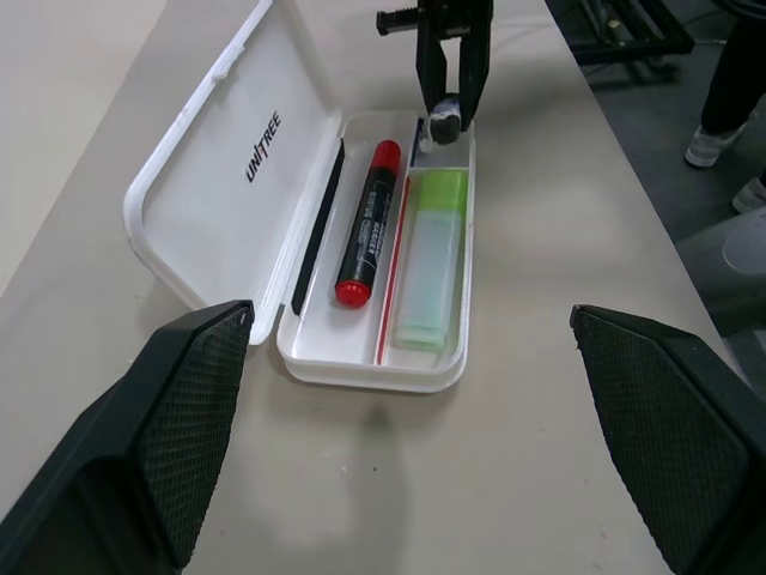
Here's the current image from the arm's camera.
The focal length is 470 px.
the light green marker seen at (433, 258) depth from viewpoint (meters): 0.251
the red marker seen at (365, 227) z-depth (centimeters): 25.8
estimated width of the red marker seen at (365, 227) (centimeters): 1.8
